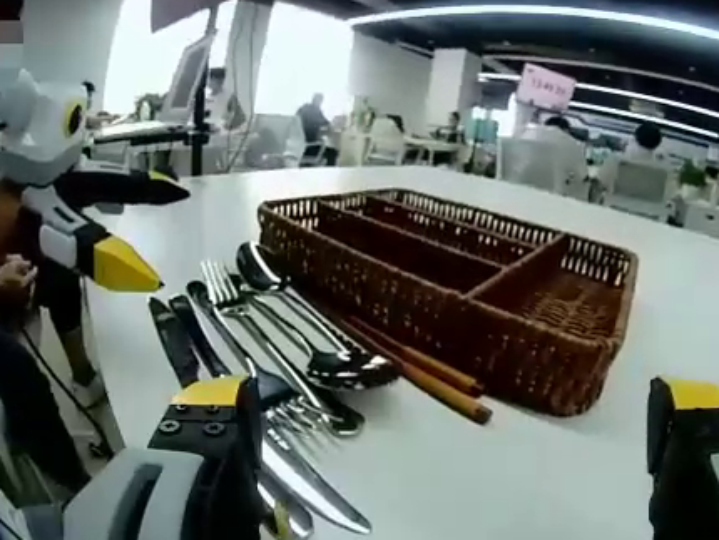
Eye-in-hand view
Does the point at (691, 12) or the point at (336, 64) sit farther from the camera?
point at (336, 64)

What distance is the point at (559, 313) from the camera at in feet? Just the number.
0.9

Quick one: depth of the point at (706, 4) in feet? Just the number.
3.8

